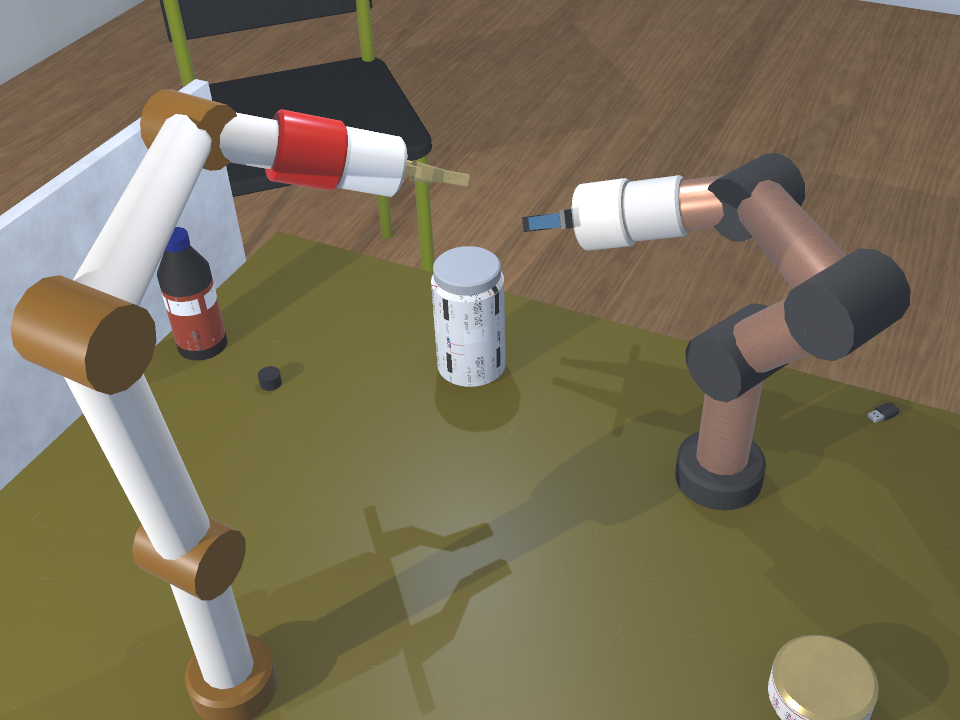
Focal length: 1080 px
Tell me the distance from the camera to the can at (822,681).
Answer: 0.890 metres
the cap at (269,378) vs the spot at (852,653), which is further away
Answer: the cap at (269,378)
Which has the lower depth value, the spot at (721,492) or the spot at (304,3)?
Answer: the spot at (721,492)
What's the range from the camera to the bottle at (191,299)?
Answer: 1.218 metres
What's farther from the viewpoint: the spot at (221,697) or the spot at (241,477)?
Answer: the spot at (241,477)
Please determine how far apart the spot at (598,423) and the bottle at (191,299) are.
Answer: 0.476 metres
